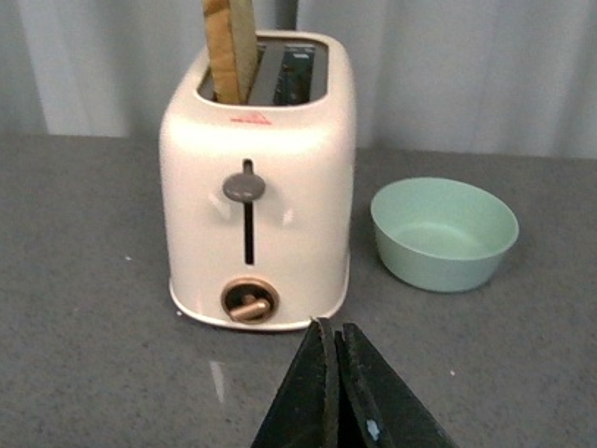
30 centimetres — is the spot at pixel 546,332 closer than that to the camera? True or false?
false
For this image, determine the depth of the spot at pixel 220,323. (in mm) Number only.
409
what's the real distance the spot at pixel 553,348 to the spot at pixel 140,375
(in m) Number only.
0.295
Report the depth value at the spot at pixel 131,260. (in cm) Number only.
49.7
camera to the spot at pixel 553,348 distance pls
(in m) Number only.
0.431
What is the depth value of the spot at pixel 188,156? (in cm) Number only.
34.6
